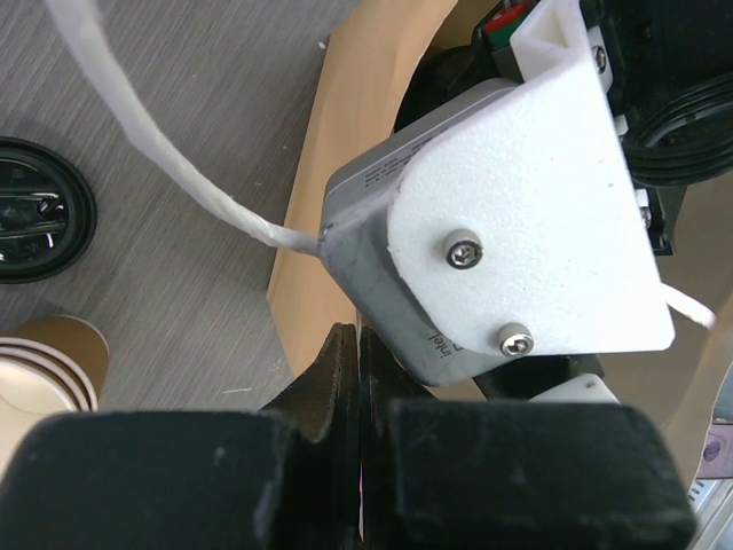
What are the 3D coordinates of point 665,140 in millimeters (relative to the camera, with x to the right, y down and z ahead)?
(72, -33, 108)

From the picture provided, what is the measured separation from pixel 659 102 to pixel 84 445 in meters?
0.13

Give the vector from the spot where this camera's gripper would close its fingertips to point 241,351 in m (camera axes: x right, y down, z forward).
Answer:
(-0.100, 0.042, 0.217)

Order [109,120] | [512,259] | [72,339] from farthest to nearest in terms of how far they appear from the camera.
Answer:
[109,120] → [72,339] → [512,259]

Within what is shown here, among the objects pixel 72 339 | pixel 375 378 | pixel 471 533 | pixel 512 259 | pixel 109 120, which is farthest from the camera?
pixel 109 120

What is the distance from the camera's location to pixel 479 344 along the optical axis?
0.08 m

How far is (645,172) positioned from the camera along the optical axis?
4.35 inches

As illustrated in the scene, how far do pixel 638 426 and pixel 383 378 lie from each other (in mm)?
65

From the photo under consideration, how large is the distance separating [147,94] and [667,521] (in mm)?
359

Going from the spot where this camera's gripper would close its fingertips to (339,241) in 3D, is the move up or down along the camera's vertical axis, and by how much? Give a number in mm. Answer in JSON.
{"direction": "up", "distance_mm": 25}

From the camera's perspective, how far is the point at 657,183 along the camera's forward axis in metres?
0.11

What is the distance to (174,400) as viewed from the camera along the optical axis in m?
0.36

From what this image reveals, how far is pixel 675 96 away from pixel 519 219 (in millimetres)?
72

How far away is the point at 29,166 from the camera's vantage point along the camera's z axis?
10.45 inches

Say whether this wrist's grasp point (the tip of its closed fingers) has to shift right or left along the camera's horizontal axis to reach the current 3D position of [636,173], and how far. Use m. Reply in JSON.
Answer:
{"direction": "right", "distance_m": 0.070}

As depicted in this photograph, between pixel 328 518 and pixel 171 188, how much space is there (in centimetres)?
31.3

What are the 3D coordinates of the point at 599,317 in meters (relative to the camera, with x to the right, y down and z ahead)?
(0.037, 0.006, 0.071)

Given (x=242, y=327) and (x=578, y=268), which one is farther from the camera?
(x=242, y=327)

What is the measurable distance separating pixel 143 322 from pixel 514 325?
33.1 centimetres

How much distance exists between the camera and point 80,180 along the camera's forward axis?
0.29 metres

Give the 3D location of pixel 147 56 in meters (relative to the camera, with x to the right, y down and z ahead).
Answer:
(-0.151, -0.151, 0.305)

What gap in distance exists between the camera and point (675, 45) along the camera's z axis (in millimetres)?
98

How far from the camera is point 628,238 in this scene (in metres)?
0.06

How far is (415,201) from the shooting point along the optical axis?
66 mm

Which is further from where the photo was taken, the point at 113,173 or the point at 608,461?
the point at 113,173

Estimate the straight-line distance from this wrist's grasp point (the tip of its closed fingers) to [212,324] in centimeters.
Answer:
23.9
